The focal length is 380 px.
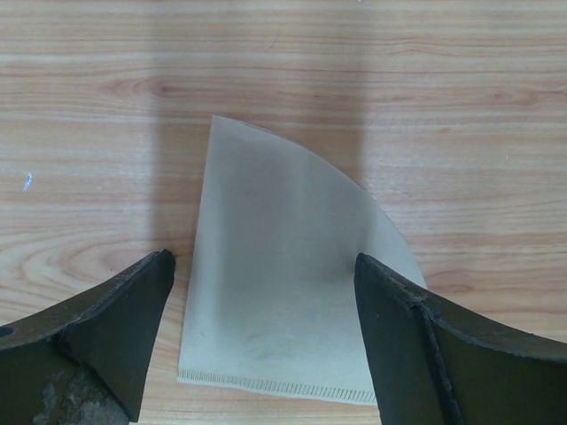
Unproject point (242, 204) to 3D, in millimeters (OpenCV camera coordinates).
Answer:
(-16, -3, 144)

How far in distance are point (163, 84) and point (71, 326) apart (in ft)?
0.286

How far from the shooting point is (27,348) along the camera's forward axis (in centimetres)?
5.9

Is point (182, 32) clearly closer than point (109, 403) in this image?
No

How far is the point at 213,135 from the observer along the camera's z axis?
136 mm

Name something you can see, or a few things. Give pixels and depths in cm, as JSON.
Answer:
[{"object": "table", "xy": [14, 106], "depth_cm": 13.0}, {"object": "coffee filter", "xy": [271, 212], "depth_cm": 14.5}]

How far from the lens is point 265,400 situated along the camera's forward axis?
174 millimetres

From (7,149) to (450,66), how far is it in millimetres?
160

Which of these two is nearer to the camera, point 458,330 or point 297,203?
point 458,330

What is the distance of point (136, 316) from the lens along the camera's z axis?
0.108m

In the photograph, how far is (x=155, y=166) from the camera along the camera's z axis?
0.456ft

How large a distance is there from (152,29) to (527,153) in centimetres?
13.9

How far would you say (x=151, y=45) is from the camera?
126 millimetres

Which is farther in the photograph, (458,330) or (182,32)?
(182,32)

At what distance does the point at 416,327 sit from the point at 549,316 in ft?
0.370

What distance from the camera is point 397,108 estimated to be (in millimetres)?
136

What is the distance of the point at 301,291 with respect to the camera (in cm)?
15.5

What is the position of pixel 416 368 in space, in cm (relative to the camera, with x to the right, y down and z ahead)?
(3.1, 3.6, 9.0)
